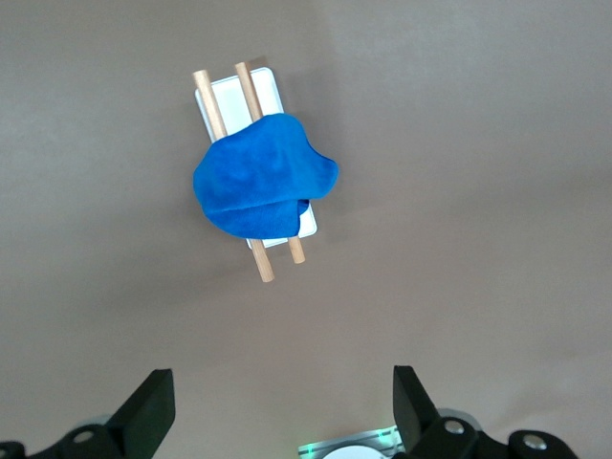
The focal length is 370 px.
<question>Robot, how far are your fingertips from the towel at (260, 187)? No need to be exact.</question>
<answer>about 26 cm</answer>
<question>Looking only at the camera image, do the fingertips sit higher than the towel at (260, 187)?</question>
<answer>no</answer>
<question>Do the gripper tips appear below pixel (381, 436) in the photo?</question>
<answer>no</answer>
